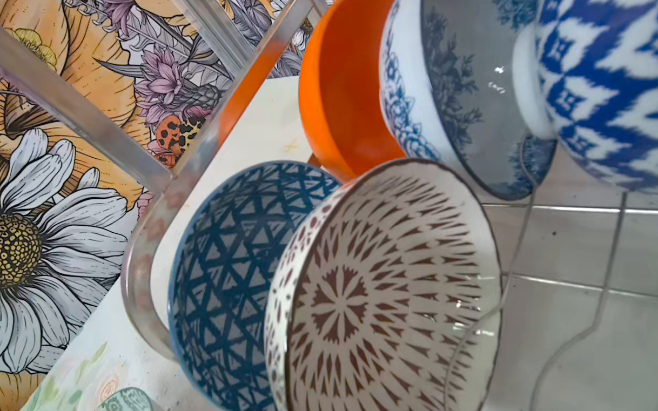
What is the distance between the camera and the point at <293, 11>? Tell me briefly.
The estimated depth of the point at <293, 11> from the camera is 248mm.

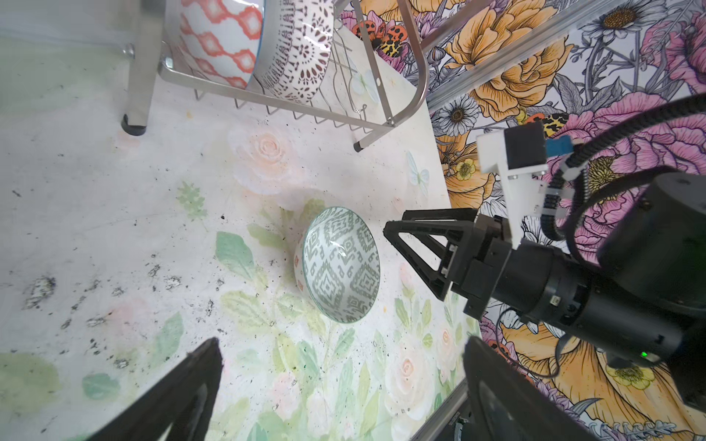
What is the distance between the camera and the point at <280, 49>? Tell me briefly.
The estimated depth of the point at <280, 49> from the camera is 206mm.

